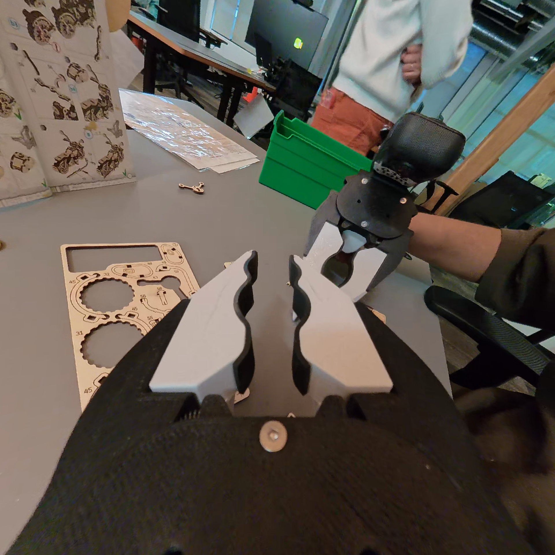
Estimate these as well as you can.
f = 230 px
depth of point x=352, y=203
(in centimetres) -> 22.3 cm
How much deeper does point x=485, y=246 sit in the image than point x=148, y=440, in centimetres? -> 27.6 cm
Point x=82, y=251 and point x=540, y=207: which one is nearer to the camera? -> Point x=82, y=251
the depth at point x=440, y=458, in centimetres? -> 5.0 cm
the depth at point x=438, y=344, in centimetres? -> 32.1 cm
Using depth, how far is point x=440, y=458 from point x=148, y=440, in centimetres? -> 6.3 cm
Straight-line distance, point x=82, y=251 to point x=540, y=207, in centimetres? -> 250.1 cm
